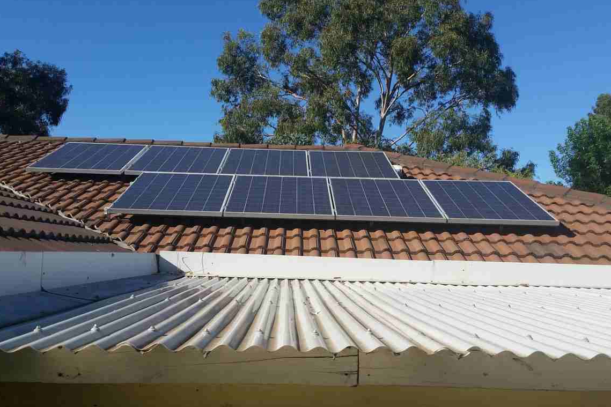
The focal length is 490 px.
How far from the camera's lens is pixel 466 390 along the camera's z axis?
309 cm

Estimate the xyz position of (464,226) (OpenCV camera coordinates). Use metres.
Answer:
(2.85, 0.41, 8.66)

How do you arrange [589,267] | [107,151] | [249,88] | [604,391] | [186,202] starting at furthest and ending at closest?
[249,88]
[107,151]
[186,202]
[589,267]
[604,391]

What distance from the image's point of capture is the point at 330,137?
2895 cm

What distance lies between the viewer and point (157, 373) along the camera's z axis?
9.22ft

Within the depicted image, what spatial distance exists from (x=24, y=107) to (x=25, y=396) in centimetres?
4027

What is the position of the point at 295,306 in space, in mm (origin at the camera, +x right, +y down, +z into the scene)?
(-97, 991, 4655)

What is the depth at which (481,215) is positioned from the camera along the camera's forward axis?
848cm

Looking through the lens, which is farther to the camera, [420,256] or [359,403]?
[420,256]

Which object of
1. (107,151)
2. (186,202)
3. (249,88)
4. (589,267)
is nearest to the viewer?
(589,267)

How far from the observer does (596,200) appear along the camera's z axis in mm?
9983

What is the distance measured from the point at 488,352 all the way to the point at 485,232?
6.02m

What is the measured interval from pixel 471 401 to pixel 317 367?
107cm

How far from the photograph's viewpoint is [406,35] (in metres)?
28.0

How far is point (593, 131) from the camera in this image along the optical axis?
1172 inches

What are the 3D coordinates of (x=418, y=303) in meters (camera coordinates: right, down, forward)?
(1.15, 1.02, 4.97)

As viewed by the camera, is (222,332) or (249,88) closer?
(222,332)

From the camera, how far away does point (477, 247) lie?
7.99 m

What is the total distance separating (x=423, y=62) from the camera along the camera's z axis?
95.7ft

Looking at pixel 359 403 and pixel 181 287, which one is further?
pixel 181 287

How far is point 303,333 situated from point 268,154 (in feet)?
27.8

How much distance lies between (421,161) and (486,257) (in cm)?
459

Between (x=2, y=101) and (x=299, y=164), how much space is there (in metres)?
34.0
